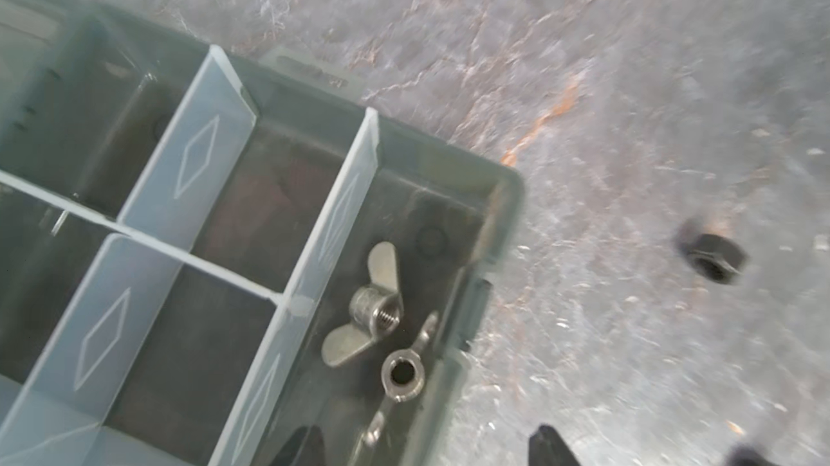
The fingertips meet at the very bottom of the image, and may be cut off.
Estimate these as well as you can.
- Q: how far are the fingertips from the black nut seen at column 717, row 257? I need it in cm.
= 16.9
